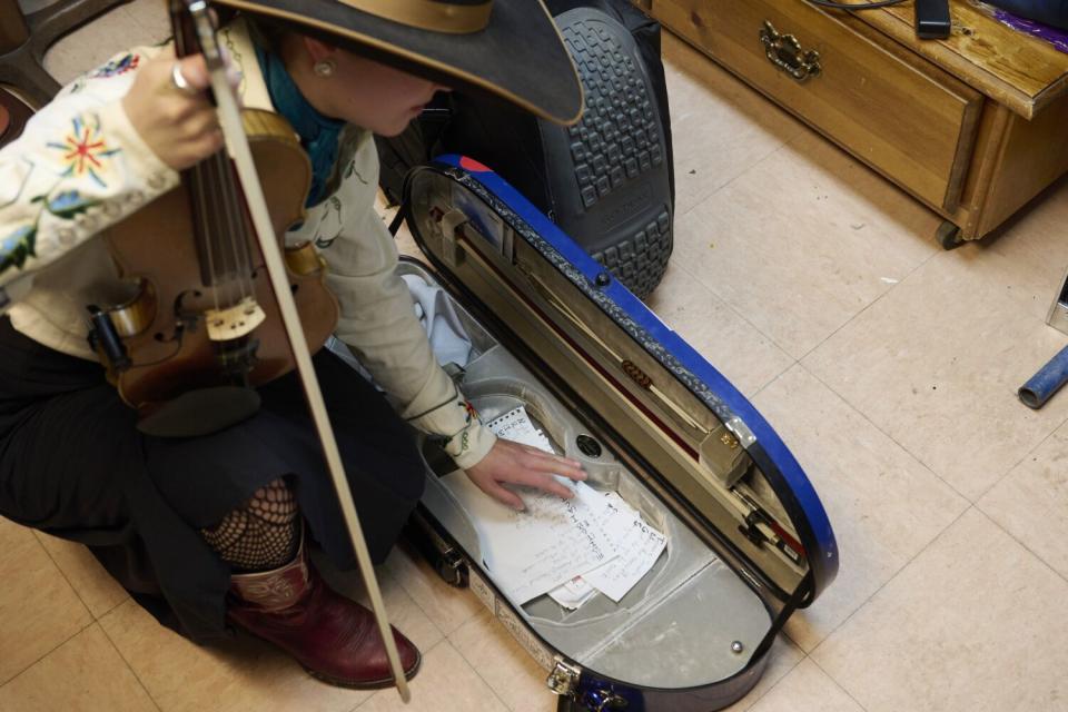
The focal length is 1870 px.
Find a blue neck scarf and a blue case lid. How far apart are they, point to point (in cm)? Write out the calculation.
Blue neck scarf: pixel (303, 122), depth ~ 178.1 cm
Blue case lid: pixel (659, 348), depth ~ 211.5 cm
Gap in the image plane ~ 42.1 cm
Depth gap = 211.5 - 178.1 = 33.4 cm
Distance = sqrt(gap in the image plane**2 + depth gap**2) = sqrt(42.1**2 + 33.4**2) = 53.7 cm
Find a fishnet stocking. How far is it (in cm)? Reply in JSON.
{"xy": [258, 531], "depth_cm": 200.3}
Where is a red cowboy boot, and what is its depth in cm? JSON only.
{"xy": [316, 626], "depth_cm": 218.3}
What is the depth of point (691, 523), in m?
2.227
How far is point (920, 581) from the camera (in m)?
2.301
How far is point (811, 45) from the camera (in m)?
2.585
